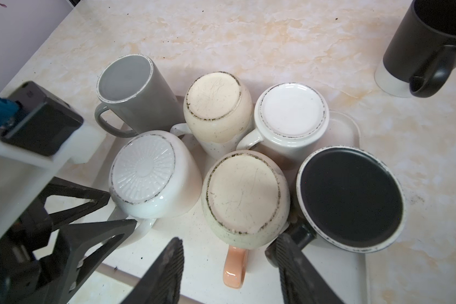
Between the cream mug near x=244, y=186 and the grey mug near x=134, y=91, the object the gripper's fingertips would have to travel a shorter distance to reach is the cream mug.
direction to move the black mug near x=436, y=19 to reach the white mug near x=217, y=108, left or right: left
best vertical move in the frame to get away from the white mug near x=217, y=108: down
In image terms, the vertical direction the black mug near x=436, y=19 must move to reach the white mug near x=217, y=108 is down.
